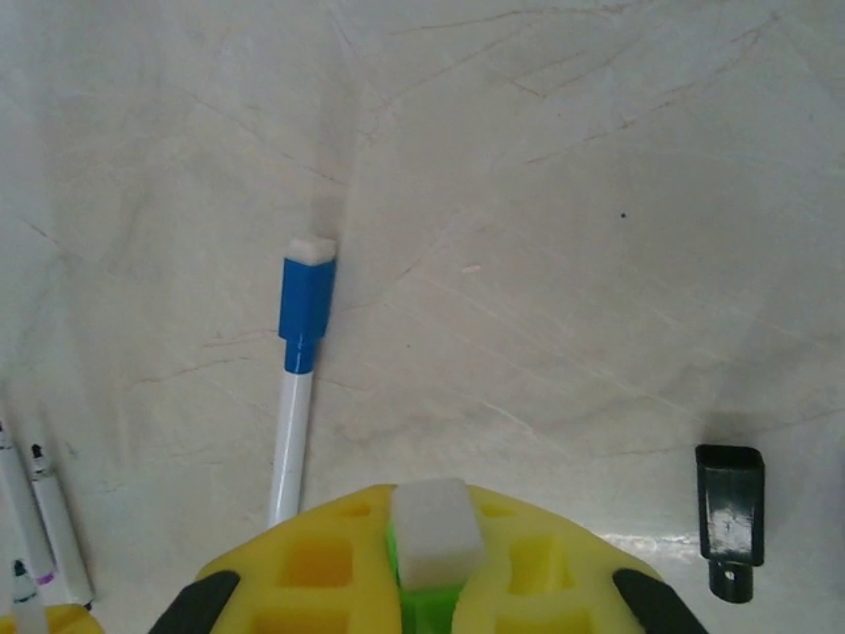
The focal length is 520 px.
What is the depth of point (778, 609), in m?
0.12
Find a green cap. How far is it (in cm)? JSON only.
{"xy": [425, 606], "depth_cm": 6.2}
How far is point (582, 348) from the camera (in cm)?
12.8
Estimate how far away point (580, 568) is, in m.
0.06
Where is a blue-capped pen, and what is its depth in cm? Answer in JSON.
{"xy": [303, 357], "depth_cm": 15.4}
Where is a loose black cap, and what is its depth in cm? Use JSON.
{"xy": [729, 515], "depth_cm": 11.4}
